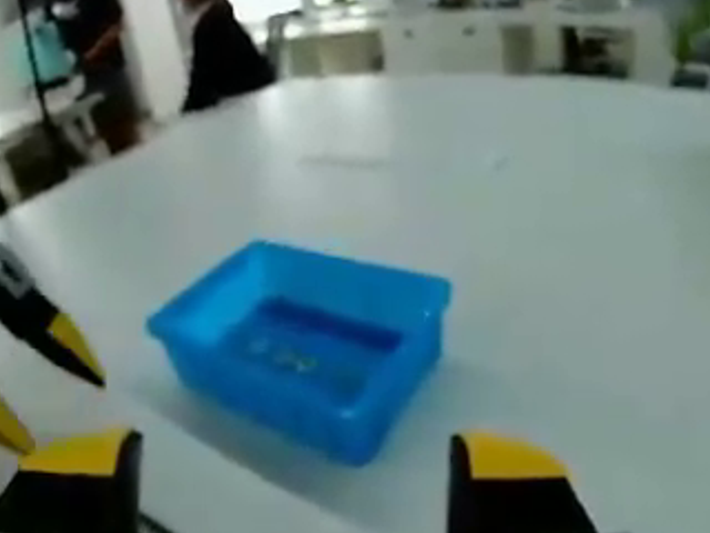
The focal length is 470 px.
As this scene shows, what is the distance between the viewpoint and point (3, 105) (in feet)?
9.968

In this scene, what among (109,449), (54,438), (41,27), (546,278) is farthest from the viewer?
(41,27)

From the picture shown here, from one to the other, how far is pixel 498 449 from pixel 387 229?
382 mm

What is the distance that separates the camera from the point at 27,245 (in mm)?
540

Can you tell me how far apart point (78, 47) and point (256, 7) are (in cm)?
301.2

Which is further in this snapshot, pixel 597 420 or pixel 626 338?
pixel 626 338

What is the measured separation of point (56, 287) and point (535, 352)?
1.528 feet

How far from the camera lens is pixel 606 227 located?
0.414 m

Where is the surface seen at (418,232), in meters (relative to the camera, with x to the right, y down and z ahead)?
(0.062, -0.033, 0.459)

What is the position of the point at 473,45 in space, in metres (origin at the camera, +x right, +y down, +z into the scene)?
(0.670, -1.152, 2.272)

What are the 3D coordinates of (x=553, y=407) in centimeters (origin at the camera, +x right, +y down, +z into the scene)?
(12.2, 8.8, 26.2)

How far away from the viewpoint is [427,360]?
0.288 metres

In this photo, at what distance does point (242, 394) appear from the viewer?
0.895 ft

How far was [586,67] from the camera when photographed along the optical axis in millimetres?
3570

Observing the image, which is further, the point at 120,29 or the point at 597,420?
the point at 120,29

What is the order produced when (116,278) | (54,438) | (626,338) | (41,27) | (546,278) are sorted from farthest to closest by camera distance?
(41,27) > (116,278) > (546,278) > (626,338) > (54,438)

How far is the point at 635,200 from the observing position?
446mm

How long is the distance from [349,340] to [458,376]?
83 millimetres

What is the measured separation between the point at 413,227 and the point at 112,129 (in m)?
2.371

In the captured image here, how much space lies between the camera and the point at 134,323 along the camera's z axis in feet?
1.240

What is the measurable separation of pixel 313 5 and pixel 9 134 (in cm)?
405.0

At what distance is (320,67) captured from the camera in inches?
126.37
